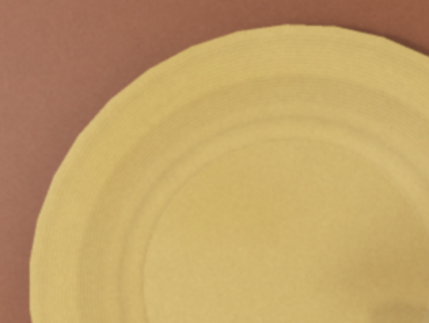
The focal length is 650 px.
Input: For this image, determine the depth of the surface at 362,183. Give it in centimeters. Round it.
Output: Roughly 28cm
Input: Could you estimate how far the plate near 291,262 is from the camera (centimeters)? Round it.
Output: Roughly 29cm
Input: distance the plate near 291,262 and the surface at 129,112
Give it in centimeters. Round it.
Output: Roughly 10cm
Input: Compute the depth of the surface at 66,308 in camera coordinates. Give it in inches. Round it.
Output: Roughly 11in
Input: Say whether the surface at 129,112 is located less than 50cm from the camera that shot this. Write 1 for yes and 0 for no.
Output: 1
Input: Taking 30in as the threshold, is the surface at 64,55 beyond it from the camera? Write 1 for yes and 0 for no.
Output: 0
